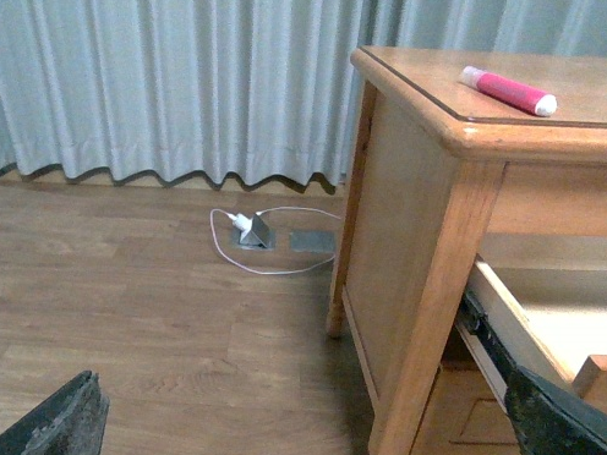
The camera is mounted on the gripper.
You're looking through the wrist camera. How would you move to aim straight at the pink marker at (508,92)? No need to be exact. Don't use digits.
right two hundred one millimetres, up eleven millimetres
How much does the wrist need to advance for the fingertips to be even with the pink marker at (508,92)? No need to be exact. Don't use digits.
three hundred forty-seven millimetres
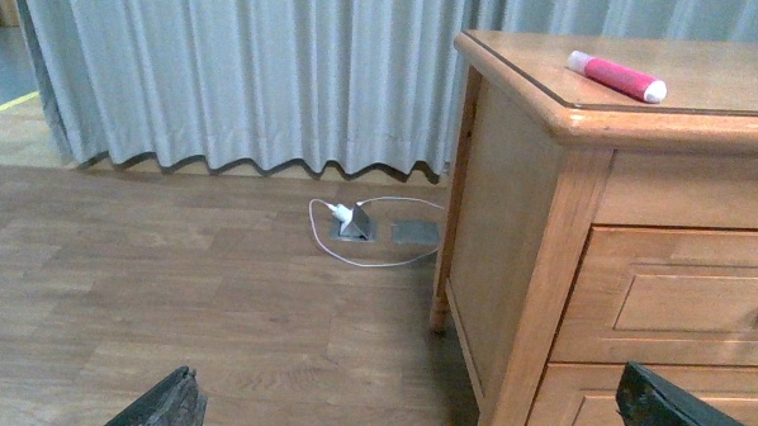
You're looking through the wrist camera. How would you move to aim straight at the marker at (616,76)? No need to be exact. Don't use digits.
right two hundred millimetres, up twelve millimetres
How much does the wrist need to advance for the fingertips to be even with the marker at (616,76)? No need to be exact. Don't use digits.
three hundred fifty-two millimetres
